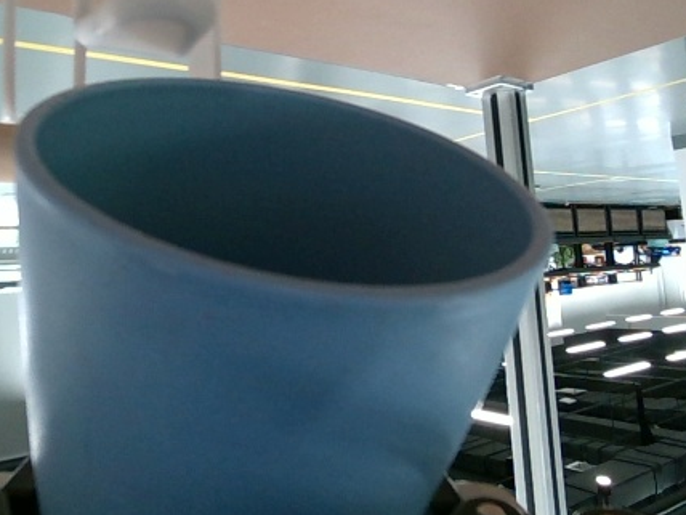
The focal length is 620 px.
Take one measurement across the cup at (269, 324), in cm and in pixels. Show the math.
Physical span ≈ 6.8 cm
Endpoints: (23, 324), (515, 324)
Span in the image = 515 − 23 = 492 px
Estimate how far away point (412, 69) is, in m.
0.650
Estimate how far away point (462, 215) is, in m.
0.112
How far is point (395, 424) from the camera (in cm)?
7.9
